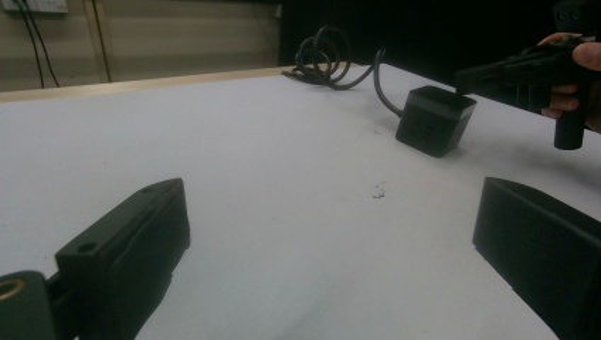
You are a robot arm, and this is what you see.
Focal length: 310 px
point (593,197) z-depth (millimeters): 302
point (440,166) depth estimate (millimeters): 315
point (479,296) camera depth (millimeters): 183
point (64,20) distance to camera (millimeters): 1089
point (217,82) distance from viewpoint (millimeters): 436
